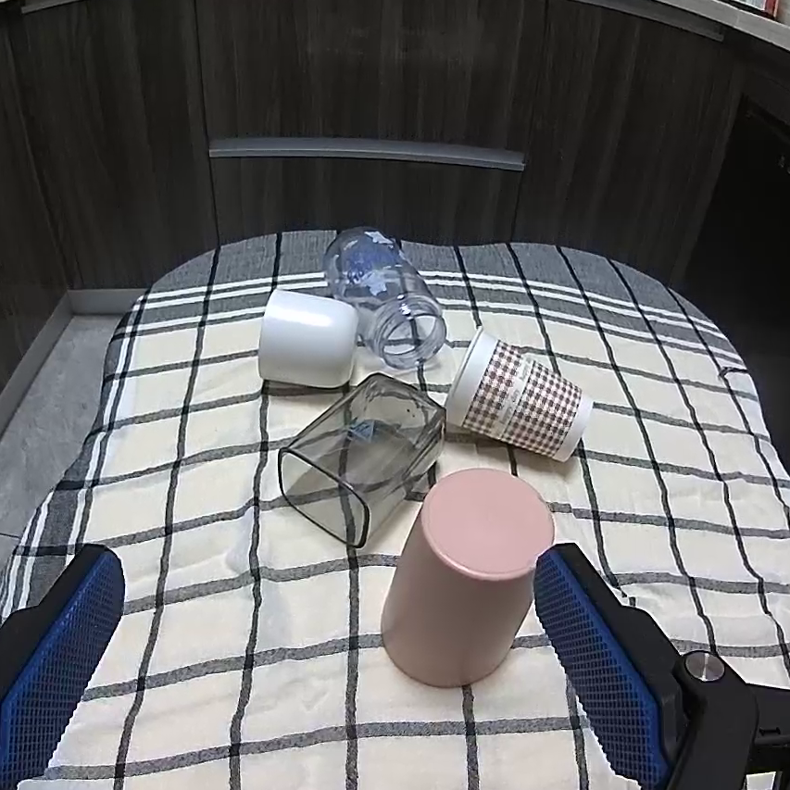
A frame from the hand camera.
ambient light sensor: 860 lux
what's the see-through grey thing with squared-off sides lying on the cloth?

a clear grey cup

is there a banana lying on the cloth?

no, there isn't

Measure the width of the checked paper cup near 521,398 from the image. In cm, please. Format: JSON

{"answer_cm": 6.1}

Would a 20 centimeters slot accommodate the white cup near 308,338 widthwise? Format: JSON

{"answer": true}

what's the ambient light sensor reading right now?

860 lux

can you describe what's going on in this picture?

several cups and a clear bottle-like container are set out on a cream cloth with dark grid lines. a gripper with blue pads reaches in from the bottom corners, and dark wood-look cabinets stand behind.

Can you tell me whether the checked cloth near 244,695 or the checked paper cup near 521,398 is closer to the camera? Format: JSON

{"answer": "checked cloth"}

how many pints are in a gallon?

there are 8 pints in a gallon.

